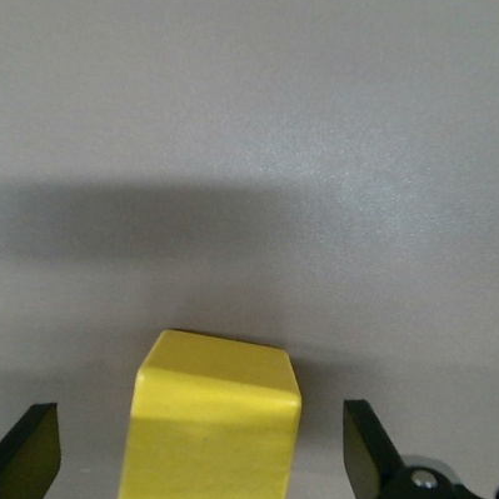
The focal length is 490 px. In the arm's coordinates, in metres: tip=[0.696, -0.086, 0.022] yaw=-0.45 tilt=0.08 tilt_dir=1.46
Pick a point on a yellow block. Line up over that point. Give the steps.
Yellow block: at (211, 448)
Where the gripper would land: (201, 410)
Gap right in the image ≈ 0.004 m
Gap up in the image ≈ -0.005 m
Image right, in the arm's axes = (cos(yaw), sin(yaw)) = (cos(-0.45), sin(-0.45)) = (0.900, -0.435)
Image up, in the arm's axes = (-sin(yaw), cos(yaw)) = (0.435, 0.900)
Move = gap right × image right + gap up × image up = 0.004 × (0.900, -0.435) + (-0.005) × (0.435, 0.900) = (0.001, -0.006) m
Goal = tip + move = (0.696, -0.086) + (0.001, -0.006) = (0.697, -0.092) m
Length of the move = √(0.001² + (-0.006)²) = 0.006 m
Lined up to begin with (within 0.02 m)? 0.006 < 0.02, so yes
